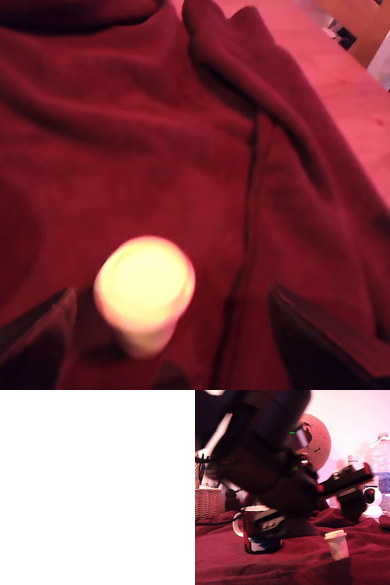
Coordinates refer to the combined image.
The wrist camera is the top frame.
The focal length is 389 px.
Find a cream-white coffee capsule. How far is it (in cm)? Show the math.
Position in the image: (143, 293)
Edge pixels: (99, 270), (180, 316)
Span in the image = sqrt((180 - 99)^2 + (316 - 270)^2) = 93 px
Real span ≈ 3.5 cm
Distance = focal length * real span / span in the image = 389 * 3.5 / 93 = 14.6 cm
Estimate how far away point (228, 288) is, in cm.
19.9
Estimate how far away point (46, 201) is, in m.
0.20
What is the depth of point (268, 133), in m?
0.27
